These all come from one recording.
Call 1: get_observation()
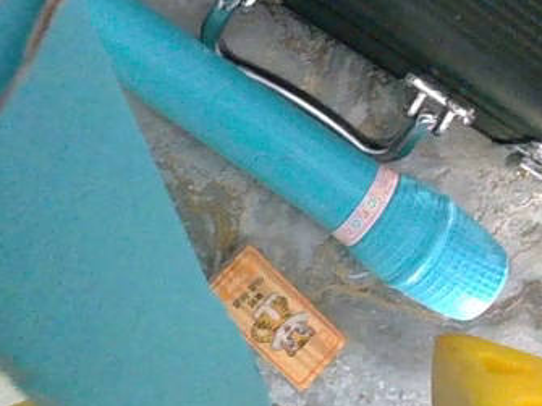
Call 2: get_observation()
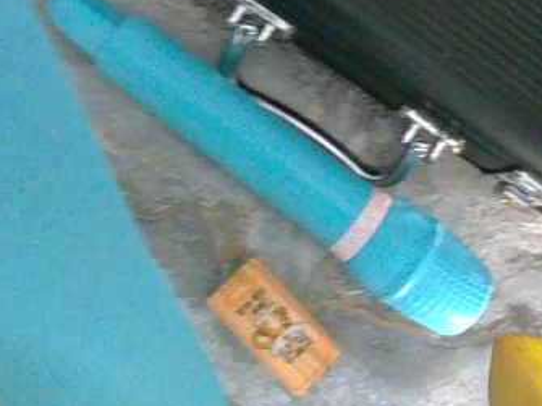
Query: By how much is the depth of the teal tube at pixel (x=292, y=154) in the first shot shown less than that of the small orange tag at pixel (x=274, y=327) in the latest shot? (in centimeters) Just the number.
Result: 5
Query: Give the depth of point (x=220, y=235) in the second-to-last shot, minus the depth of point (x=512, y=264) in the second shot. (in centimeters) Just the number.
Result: -4
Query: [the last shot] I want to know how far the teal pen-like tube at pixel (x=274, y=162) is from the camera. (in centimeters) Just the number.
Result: 27
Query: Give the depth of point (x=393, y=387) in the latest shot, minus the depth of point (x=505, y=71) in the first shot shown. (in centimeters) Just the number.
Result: 9
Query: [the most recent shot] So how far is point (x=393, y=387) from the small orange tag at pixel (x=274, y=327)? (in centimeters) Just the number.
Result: 7
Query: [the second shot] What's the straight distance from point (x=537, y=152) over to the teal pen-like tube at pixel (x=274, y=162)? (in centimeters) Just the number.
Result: 11
